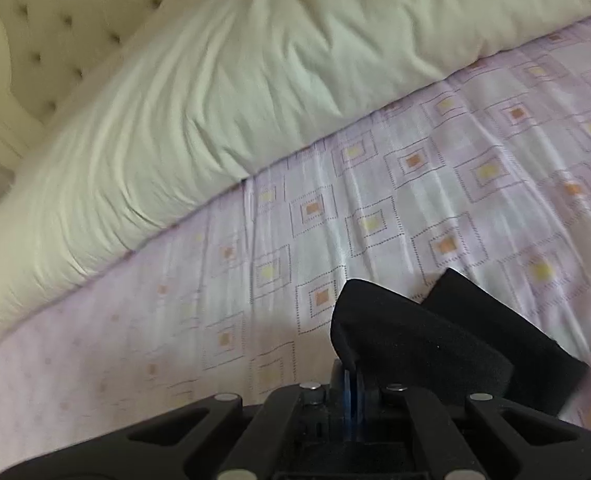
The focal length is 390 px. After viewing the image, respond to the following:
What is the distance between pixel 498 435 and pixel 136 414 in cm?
30.2

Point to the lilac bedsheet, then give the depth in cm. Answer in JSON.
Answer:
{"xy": [526, 204], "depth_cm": 19.6}

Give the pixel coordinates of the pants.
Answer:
[427,344]

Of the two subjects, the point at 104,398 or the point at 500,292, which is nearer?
the point at 500,292

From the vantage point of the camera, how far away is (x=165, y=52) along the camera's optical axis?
360 mm

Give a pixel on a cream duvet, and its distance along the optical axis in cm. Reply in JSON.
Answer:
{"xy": [249, 68], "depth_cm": 28.8}

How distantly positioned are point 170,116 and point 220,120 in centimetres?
5.3

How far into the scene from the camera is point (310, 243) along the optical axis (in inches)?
11.06

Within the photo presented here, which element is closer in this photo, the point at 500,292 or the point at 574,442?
the point at 574,442

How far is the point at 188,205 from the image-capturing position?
374mm

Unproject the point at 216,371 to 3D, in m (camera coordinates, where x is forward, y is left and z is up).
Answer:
(0.263, 0.058, -0.090)

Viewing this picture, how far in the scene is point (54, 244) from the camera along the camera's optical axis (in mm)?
424

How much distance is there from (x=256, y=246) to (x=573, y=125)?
0.250m

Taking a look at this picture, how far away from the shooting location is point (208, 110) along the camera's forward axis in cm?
31.0

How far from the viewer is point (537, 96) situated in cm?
23.4

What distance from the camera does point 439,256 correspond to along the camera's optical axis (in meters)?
0.212

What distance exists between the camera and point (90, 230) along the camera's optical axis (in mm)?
401

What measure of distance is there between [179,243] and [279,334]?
0.189 m

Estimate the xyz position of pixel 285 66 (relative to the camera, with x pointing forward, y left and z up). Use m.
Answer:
(0.280, 0.011, 0.131)

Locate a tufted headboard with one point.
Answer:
[46, 0]

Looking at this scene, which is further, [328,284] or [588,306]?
[328,284]
